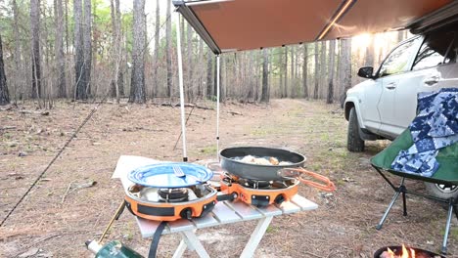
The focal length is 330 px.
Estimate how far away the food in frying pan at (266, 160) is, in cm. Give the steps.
Opposite edges: (233, 158), (292, 163)
Actual size ≈ 31.0 cm
Size in the image = √((292 − 233)² + (163 − 158)²) = 59 px
Distance from the camera = focal length × actual size ÷ size in the image = 330 × 31.0 ÷ 59 = 173.4 cm
